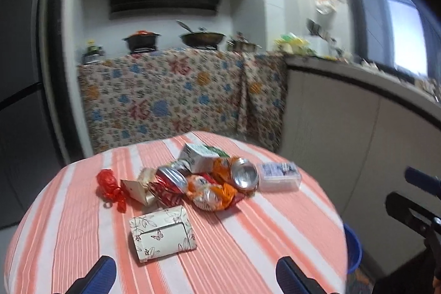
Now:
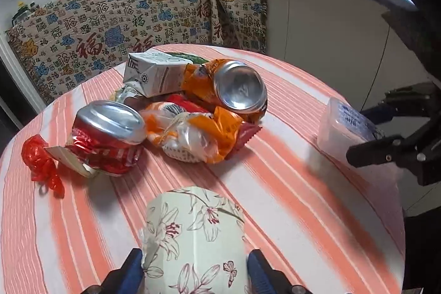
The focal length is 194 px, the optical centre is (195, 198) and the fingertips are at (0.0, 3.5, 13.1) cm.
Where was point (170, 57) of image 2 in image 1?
[207, 150]
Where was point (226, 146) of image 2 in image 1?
[226, 202]
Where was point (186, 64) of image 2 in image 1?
[216, 157]
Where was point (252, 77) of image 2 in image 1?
[252, 169]
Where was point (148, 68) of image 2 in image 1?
[195, 156]
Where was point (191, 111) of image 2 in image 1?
[212, 183]
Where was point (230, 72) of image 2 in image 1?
[240, 166]
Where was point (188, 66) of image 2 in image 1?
[218, 158]
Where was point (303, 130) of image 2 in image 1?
[275, 203]
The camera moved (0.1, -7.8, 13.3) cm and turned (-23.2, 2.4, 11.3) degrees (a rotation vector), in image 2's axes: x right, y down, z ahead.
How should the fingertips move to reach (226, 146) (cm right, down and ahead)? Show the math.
Match in image 1: (226, 202)
Lens distortion: too large to triangulate
Depth ≈ 13.7 cm
Right of the camera ≈ 2.3 cm
Down from the camera ≈ -3.8 cm
From the fingertips = (right, down, depth) − fingertips = (2.3, -3.8, 13.7) − (0.0, 3.5, 13.1) = (2.3, -7.3, 0.6) cm
Between the fingers? no
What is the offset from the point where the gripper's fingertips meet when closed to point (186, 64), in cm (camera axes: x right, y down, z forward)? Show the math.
Match in image 1: (216, 157)
Lens distortion: too large to triangulate
Depth ≈ 17.4 cm
Right of the camera ≈ -1.0 cm
Down from the camera ≈ -14.6 cm
From the fingertips = (right, down, depth) − fingertips = (-1.0, -14.6, 17.4) − (0.0, 3.5, 13.1) = (-1.0, -18.1, 4.3) cm
Between the fingers? no
